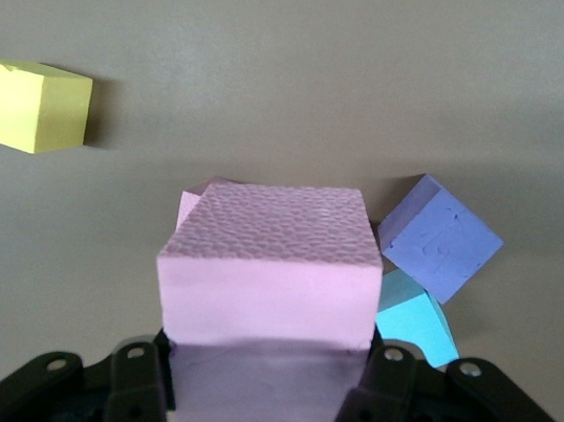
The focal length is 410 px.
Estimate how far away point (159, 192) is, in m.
0.37
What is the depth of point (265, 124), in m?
0.34
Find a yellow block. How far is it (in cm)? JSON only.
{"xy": [28, 105], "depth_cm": 31.0}
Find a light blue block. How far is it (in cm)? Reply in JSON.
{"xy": [410, 316], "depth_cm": 29.6}
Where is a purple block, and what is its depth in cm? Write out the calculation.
Position in the image: (431, 236)
Endpoints: (398, 206), (473, 274)
Span in pixels = sqrt((473 - 398)**2 + (274 - 206)**2) = 101 px
Actual span ~ 7.2 cm
Distance = focal length * actual span / span in pixels = 410 * 7.2 / 101 = 29.2 cm
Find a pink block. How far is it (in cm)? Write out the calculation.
Position in the image: (263, 262)
Endpoints: (157, 262), (381, 269)
Span in pixels = sqrt((381 - 157)**2 + (269 - 262)**2) = 224 px
Actual span ~ 5.8 cm
Distance = focal length * actual span / span in pixels = 410 * 5.8 / 224 = 10.6 cm
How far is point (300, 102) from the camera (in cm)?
33.5
